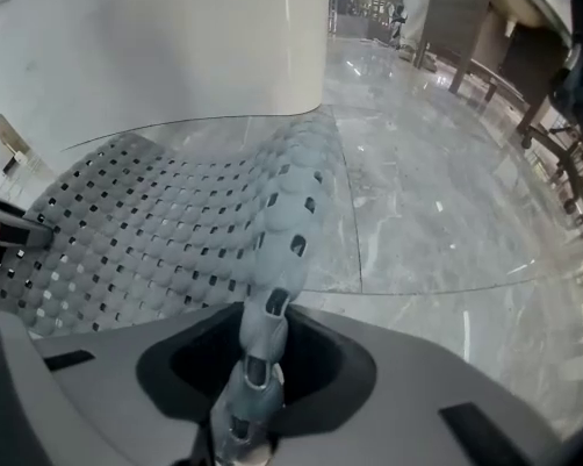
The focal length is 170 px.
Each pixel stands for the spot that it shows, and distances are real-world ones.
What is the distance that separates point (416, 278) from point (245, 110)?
0.40 m

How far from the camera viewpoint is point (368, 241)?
0.20m

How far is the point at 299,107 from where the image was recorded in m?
0.30

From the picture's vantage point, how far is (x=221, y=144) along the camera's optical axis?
0.877 ft

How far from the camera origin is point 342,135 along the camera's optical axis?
0.29 m

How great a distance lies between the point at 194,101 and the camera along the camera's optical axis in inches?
10.86

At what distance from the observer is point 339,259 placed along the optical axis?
18.8 centimetres

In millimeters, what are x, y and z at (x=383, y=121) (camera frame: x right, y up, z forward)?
(210, 236, 326)

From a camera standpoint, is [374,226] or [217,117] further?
[217,117]

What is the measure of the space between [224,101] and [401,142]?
0.36m

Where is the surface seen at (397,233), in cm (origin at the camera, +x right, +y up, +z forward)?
(13.2, -0.2, 20.6)

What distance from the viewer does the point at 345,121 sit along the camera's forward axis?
0.31 metres

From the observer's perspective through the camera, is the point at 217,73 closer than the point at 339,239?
No

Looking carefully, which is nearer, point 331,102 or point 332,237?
point 332,237

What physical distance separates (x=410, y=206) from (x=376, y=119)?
0.23 m

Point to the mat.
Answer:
(173, 226)

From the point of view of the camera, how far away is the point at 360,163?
0.26 m

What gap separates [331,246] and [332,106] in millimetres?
339
